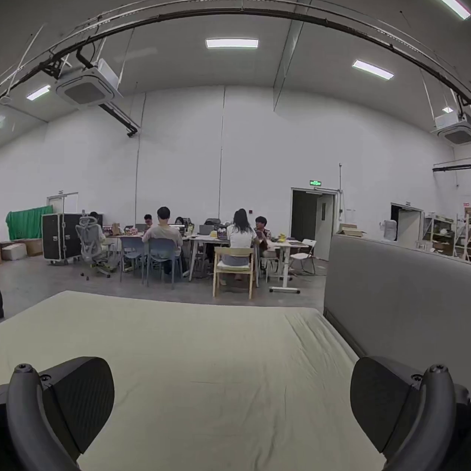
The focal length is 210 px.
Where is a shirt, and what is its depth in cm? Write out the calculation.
Position in the image: (168, 233)
Edge pixels: (145, 231), (182, 240)
Span in the image = √((182 − 145)² + (240 − 231)²) = 38 px
True span ≈ 56.7 cm
Distance = focal length × true span ÷ span in the image = 210 × 56.7 ÷ 38 = 313.3 cm
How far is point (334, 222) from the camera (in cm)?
607.9
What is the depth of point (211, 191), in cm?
587.8
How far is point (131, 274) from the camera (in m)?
4.007
